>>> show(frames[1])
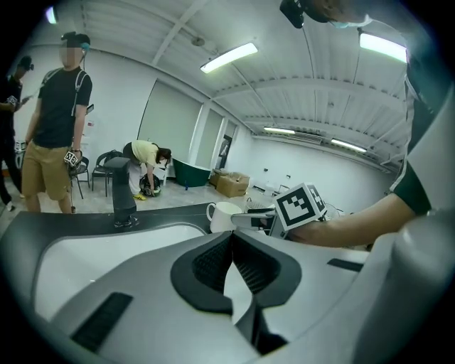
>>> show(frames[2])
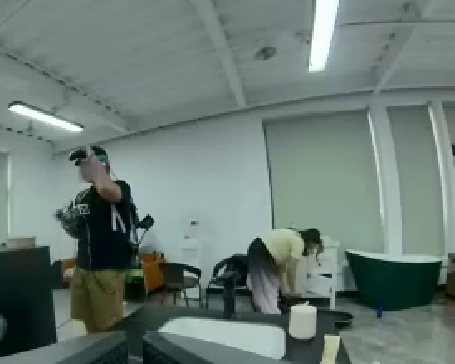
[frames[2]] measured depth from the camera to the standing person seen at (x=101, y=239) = 137 cm
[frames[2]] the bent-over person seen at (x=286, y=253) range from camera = 255 cm
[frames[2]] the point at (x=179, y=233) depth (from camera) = 378 cm
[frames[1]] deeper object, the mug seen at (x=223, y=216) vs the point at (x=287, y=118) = The point at (x=287, y=118)
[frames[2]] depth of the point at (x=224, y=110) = 375 cm
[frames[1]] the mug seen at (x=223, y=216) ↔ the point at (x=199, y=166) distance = 355 cm
